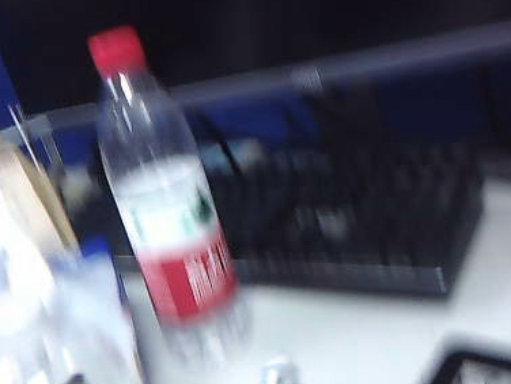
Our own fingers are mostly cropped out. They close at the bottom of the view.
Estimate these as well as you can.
side offset from the gripper to the keyboard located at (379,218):
right: 11.1 cm
the red-capped bottle offset from the jaw tips along pointing direction:
26.3 cm
fingertip approach offset of the keyboard:
30.3 cm
end effector lateral offset to the red-capped bottle:
left: 4.9 cm
